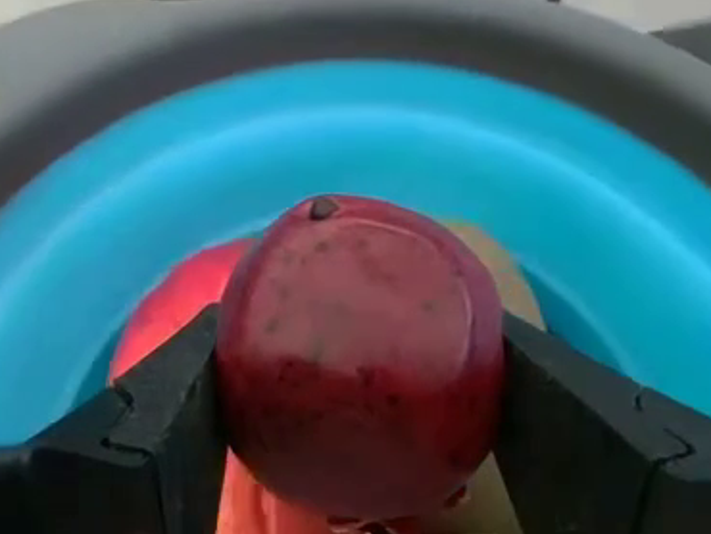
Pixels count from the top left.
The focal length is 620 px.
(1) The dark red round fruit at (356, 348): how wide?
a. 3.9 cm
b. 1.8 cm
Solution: a
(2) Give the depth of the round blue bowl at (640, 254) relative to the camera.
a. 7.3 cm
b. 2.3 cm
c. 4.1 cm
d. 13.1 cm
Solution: d
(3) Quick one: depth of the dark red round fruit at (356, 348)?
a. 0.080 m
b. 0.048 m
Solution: a
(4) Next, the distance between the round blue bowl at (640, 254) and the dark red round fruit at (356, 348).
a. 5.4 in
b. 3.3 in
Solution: b
